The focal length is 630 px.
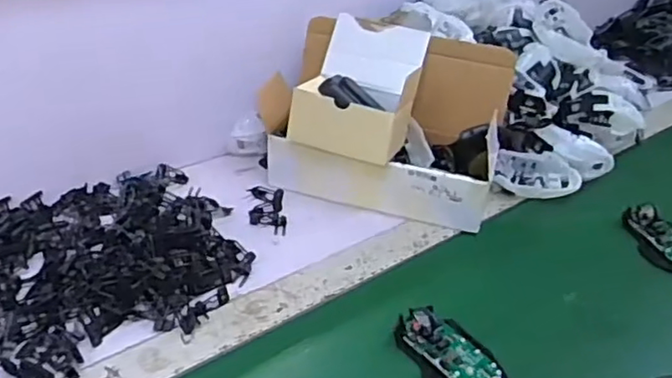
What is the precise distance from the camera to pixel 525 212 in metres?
0.806

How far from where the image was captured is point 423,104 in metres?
0.779

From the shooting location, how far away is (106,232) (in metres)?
0.663

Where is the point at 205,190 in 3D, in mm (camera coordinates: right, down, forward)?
(-157, 1, 758)

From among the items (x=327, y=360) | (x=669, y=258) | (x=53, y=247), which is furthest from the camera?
(x=669, y=258)

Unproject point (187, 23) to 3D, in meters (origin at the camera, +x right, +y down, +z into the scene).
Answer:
(-0.173, -0.194, 0.728)

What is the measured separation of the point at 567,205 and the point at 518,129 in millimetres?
129

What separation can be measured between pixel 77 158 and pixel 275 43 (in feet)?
0.907

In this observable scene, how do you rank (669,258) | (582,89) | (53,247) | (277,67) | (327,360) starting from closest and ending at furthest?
(327,360)
(53,247)
(669,258)
(277,67)
(582,89)

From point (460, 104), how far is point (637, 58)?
730 millimetres

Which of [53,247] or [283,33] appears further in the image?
[283,33]

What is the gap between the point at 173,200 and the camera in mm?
725

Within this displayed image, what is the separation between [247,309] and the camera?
2.000 feet

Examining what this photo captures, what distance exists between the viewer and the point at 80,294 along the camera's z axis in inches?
23.33

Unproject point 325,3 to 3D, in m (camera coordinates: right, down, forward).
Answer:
(-0.013, -0.244, 0.818)

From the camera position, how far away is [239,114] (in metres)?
0.807

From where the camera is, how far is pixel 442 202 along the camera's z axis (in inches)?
28.39

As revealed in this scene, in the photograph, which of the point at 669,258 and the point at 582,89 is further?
the point at 582,89

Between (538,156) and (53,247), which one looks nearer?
(53,247)

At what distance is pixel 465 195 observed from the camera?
70.8cm

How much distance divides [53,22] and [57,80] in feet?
0.204

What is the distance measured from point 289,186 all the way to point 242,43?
0.187 meters

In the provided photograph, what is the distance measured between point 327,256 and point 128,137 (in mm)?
275
